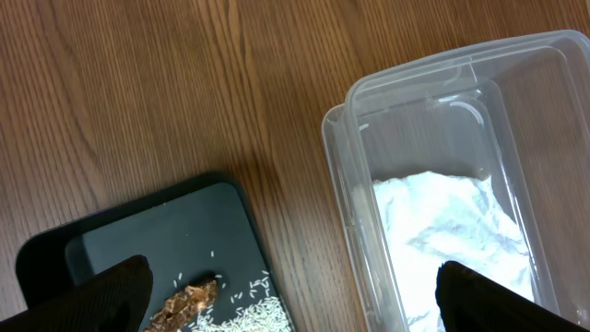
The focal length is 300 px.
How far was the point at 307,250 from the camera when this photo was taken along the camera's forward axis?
291 millimetres

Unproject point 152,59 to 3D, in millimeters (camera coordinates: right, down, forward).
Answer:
(-140, -105, 290)

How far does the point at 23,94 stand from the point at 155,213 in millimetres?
167

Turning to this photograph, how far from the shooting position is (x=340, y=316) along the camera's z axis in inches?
11.42

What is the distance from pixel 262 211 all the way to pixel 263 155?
0.054 meters

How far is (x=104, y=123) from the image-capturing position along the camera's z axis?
0.282m

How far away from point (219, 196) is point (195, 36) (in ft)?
0.525

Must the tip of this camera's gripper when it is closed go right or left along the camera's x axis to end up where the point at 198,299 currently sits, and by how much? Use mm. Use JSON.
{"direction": "left", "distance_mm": 85}

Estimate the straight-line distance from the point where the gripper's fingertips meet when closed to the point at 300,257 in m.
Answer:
0.202

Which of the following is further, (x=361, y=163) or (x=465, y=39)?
(x=465, y=39)

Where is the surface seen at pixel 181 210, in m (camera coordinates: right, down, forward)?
(-0.108, 0.041, 0.280)

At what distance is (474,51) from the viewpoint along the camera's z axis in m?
0.203

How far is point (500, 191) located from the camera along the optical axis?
30.8 cm

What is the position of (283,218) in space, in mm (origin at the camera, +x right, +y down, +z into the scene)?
(-12, 49, 291)

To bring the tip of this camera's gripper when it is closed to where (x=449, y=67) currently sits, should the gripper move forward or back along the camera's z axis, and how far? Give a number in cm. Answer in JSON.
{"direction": "forward", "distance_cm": 11.7}

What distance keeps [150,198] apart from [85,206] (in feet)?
0.216

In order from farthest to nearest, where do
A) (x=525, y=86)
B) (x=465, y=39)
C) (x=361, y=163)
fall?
(x=465, y=39)
(x=525, y=86)
(x=361, y=163)

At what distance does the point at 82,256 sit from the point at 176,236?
0.086 m

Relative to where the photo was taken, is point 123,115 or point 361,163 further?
point 123,115

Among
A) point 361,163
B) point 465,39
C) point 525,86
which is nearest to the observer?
point 361,163

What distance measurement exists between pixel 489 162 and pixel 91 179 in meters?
0.393

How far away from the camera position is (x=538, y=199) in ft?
0.959

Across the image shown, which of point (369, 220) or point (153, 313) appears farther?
point (153, 313)

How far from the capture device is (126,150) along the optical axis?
28.2 cm

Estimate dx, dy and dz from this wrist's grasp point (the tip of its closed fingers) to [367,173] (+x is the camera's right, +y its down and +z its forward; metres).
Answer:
(0.049, -0.029, 0.106)

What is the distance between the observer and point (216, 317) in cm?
27.6

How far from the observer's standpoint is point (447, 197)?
0.273 meters
